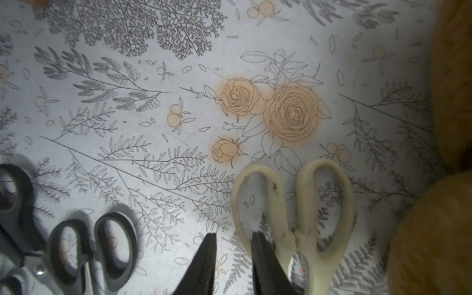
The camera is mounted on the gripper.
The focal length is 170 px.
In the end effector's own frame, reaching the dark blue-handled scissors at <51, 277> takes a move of 13.6 cm to the left, 4.8 cm down and 0.6 cm forward.
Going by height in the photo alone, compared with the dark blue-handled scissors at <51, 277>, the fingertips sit higher.
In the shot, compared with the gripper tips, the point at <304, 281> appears lower.
